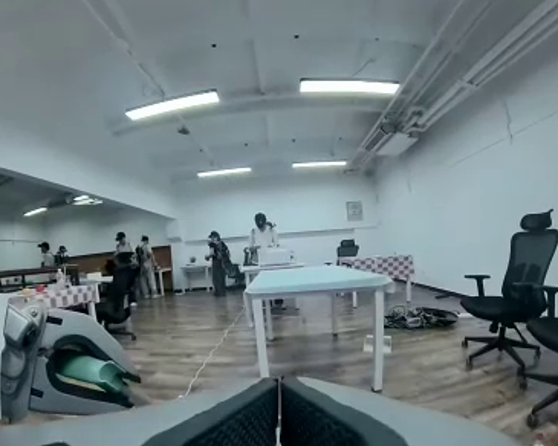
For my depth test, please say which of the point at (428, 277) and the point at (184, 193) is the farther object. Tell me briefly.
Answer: The farther one is the point at (184, 193).
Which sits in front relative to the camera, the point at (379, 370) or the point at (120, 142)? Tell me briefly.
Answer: That's the point at (379, 370).
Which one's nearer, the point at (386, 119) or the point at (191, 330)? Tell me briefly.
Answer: That's the point at (191, 330).
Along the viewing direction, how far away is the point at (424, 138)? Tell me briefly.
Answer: About 3.87 m.
